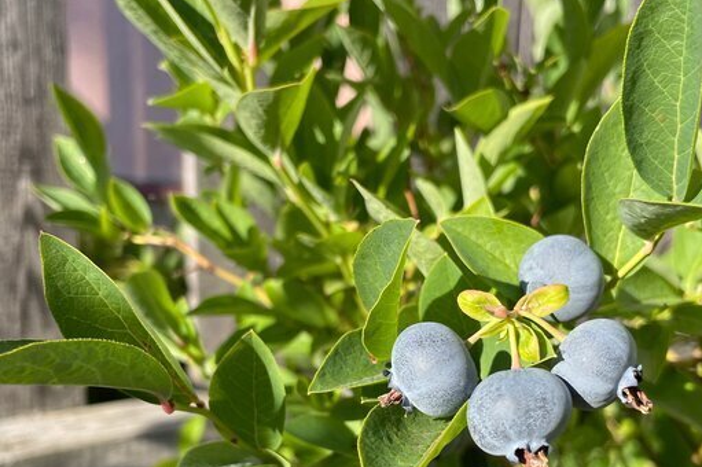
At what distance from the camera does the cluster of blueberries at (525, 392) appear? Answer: About 0.199 m
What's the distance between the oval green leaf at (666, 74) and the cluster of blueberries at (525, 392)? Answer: About 0.057 m
